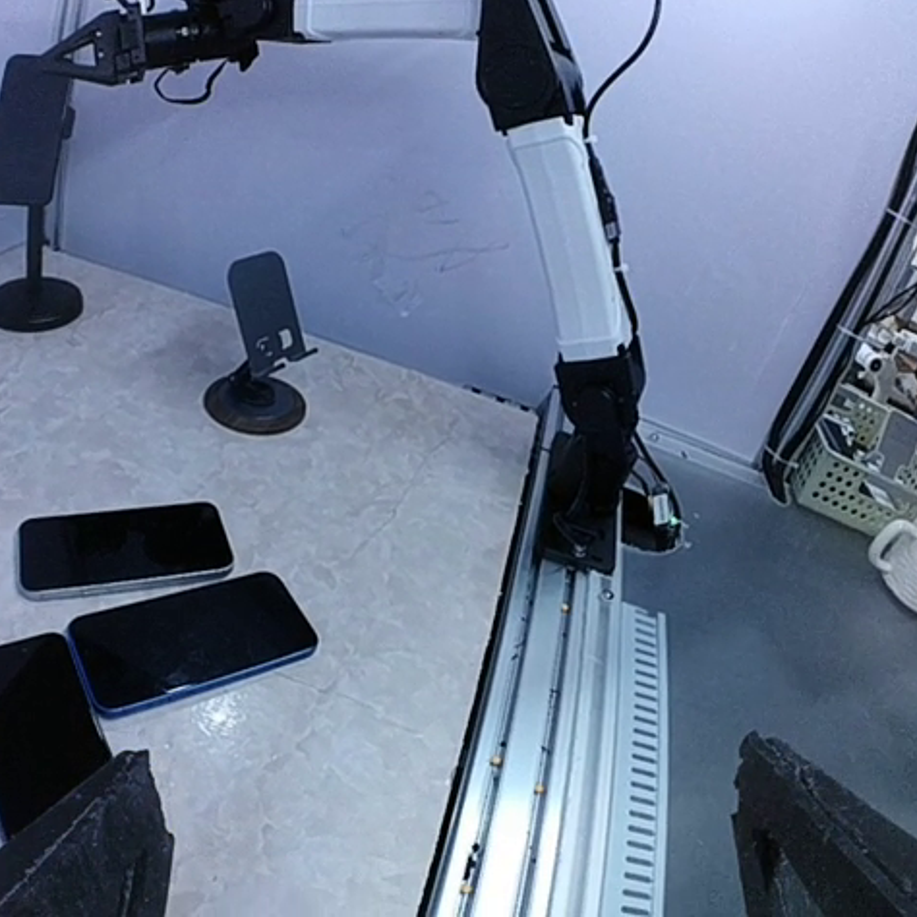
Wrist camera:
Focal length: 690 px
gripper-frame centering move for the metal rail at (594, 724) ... right 3.9 in, then down 10.0 in
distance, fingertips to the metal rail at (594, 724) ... 14.1 in
